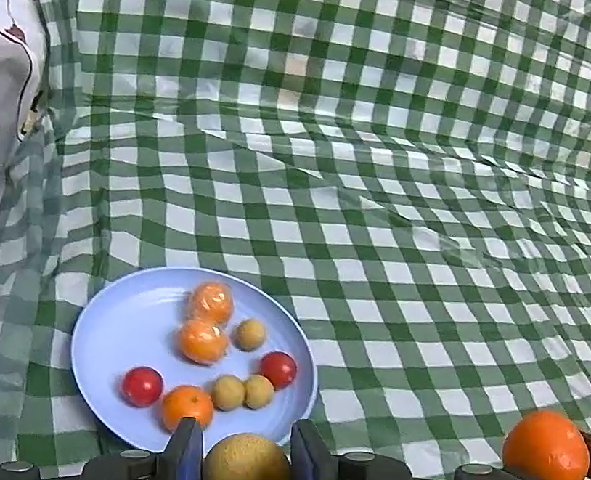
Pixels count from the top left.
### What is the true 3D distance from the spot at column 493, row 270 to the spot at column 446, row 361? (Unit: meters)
0.198

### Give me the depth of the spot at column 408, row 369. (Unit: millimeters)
500

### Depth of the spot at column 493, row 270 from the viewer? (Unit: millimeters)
668

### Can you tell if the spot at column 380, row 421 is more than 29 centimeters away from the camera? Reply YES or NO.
YES.

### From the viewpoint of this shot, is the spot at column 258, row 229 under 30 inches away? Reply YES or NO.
YES.

